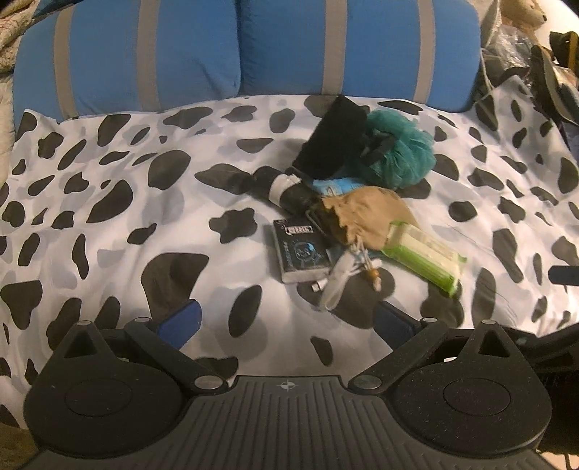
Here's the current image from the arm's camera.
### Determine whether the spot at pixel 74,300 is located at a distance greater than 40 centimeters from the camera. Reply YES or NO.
NO

